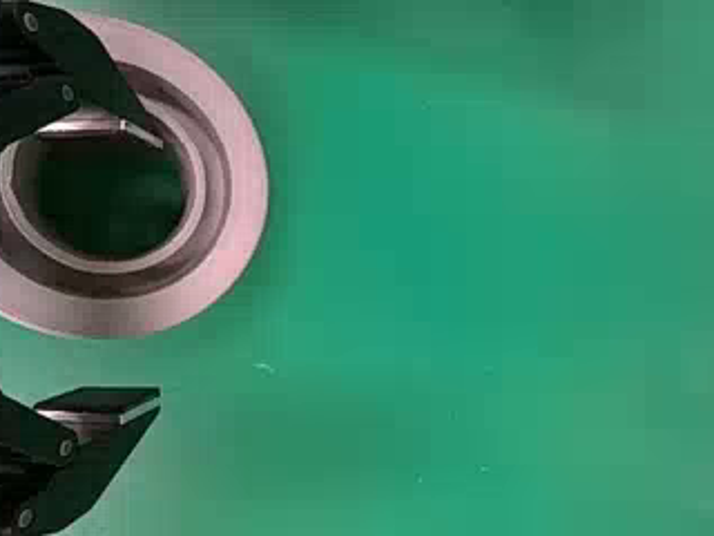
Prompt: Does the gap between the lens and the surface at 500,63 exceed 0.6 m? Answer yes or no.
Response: No

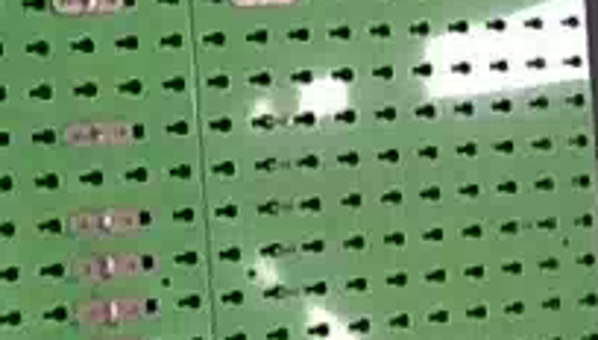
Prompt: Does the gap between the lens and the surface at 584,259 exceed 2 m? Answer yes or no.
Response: No

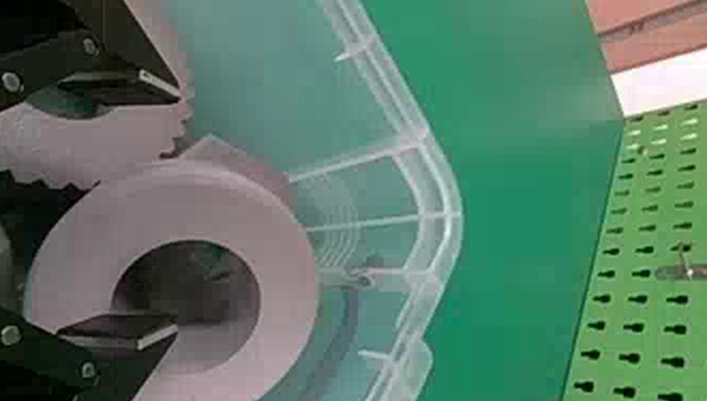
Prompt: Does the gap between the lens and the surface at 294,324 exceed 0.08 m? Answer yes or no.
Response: Yes

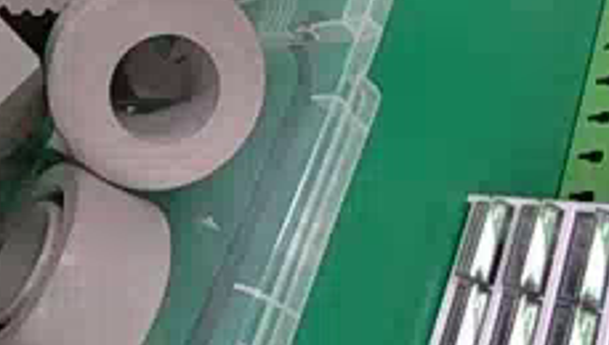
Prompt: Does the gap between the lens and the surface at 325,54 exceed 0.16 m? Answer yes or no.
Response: Yes

